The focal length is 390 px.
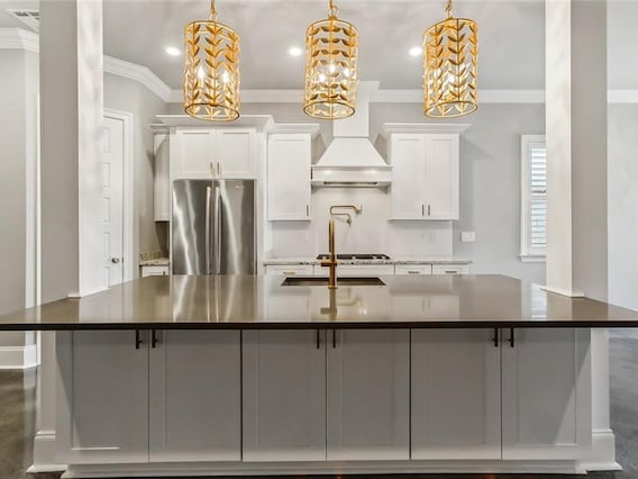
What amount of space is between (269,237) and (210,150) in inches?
45.3

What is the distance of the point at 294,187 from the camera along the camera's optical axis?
4.42 meters

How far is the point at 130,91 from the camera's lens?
4.11 meters

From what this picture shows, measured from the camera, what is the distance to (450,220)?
15.4ft

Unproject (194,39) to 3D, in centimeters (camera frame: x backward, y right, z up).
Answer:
(-194, -61, 98)

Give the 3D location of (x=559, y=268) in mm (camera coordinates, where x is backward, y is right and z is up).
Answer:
(-2085, 1288, -153)

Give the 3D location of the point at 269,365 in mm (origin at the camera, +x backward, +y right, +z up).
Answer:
(-1897, -241, -610)

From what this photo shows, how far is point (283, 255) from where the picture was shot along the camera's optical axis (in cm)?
477

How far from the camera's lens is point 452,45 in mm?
2000

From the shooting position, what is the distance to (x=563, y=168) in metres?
2.05

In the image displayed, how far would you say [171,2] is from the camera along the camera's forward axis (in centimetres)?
299

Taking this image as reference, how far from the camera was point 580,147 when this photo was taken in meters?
2.01

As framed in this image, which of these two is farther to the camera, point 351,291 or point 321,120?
point 321,120

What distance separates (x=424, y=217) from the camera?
4420 millimetres

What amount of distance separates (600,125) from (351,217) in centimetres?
300

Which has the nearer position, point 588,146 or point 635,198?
point 588,146

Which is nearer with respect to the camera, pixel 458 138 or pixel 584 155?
pixel 584 155

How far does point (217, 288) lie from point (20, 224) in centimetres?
256

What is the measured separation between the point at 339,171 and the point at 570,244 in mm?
2682

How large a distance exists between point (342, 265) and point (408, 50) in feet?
7.22

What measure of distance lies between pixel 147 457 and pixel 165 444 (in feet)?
0.33
